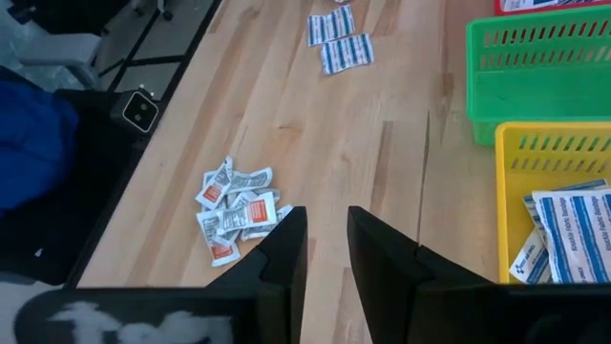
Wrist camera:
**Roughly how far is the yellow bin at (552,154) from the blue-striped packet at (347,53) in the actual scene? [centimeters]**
It comes to 24.8 centimeters.

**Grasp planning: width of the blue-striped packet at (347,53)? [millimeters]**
The blue-striped packet at (347,53): about 64 millimeters.

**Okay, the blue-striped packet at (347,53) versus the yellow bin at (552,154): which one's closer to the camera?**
It looks like the yellow bin is nearer.

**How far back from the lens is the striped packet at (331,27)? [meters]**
That's 0.425 meters.

